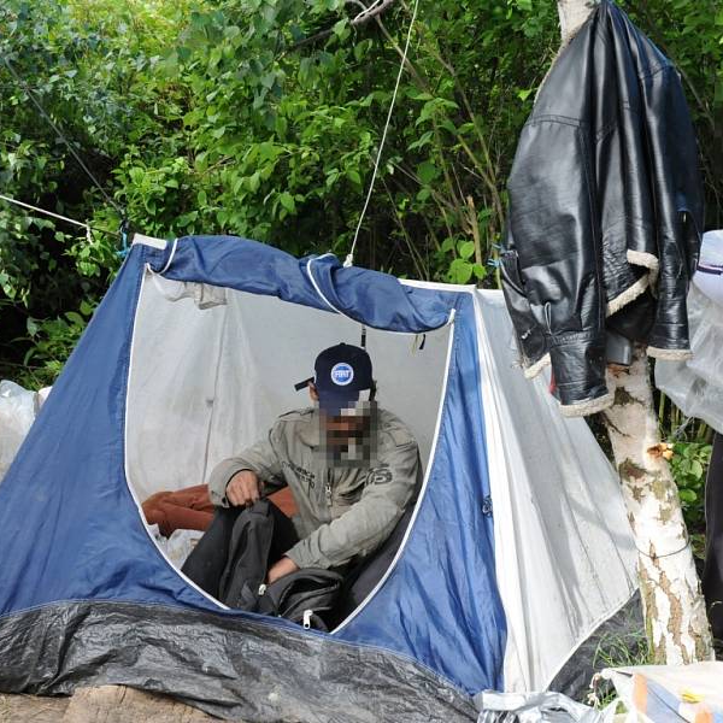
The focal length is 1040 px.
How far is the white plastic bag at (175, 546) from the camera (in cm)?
393.0
